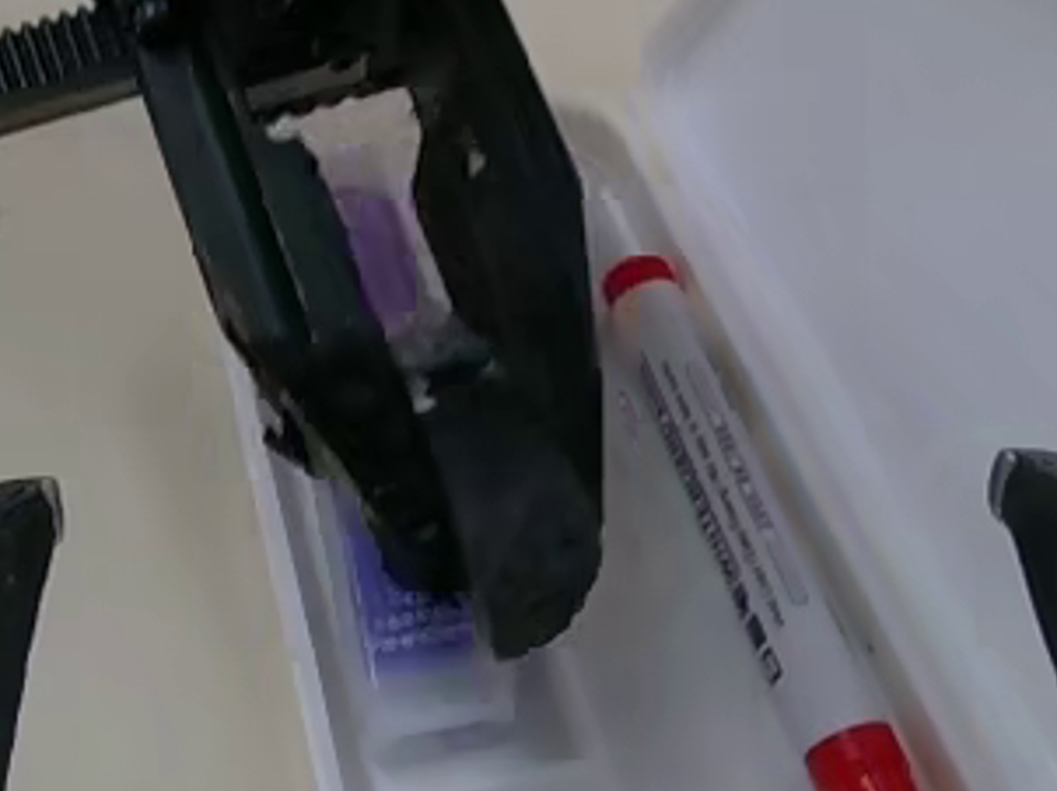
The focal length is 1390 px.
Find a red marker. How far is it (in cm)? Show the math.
Pixel: (831, 715)
Endpoints: (735, 602), (811, 566)
Apparent span = √((811 - 735)² + (602 - 566)²) = 84 px
True span ≈ 1.3 cm
Depth = focal length · true span / apparent span = 1390 · 1.3 / 84 = 21.5 cm
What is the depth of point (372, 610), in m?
0.216
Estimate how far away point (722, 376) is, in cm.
24.1
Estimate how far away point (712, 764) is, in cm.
20.5
